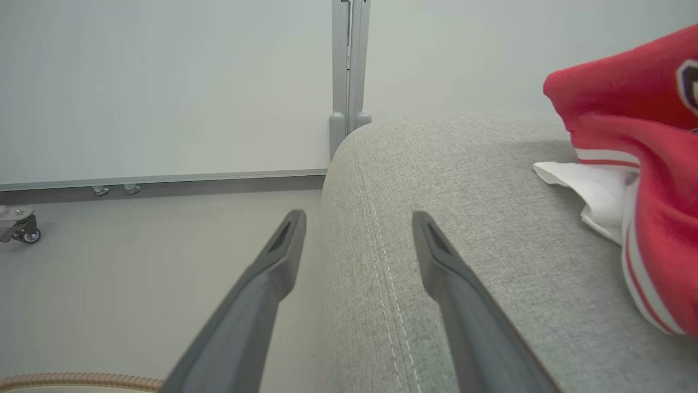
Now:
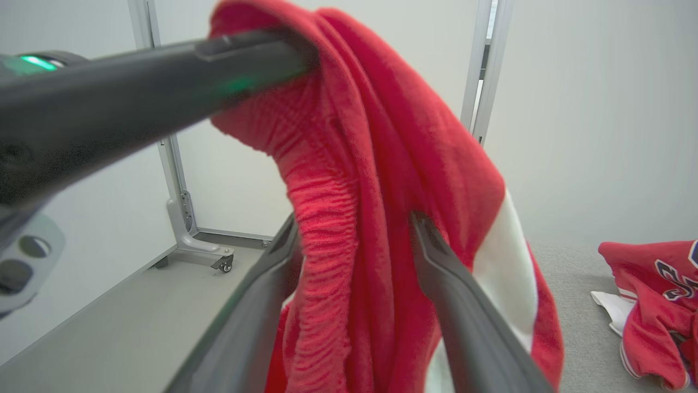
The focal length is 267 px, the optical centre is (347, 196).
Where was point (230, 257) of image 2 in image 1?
[29, 221]
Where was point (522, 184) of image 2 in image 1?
[424, 57]
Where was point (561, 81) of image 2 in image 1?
out of view
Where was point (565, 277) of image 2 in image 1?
[489, 150]
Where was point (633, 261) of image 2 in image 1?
[622, 84]
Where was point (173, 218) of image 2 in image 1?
out of view
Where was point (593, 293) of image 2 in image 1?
[539, 167]
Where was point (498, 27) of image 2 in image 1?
out of view
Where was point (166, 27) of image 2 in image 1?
out of view
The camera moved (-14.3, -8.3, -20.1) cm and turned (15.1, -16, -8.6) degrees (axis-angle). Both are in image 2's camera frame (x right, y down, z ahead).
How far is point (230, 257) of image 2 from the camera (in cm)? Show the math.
Same point in image 1: (29, 221)
Lens distortion: too large to triangulate
Depth ≈ 92.9 cm
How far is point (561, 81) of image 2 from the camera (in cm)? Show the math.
Same point in image 1: out of view, so can't triangulate
Depth ≈ 67.8 cm
